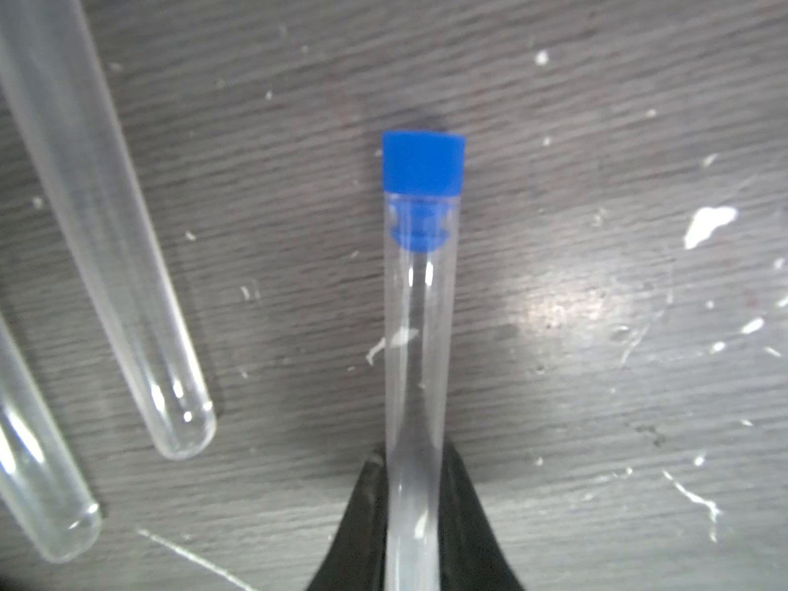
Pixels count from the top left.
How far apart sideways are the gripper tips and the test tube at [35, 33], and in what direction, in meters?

Left: 0.072 meters

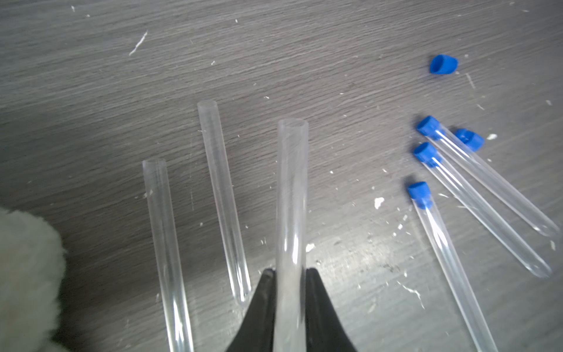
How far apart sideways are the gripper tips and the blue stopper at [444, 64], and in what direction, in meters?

Right: 0.150 meters

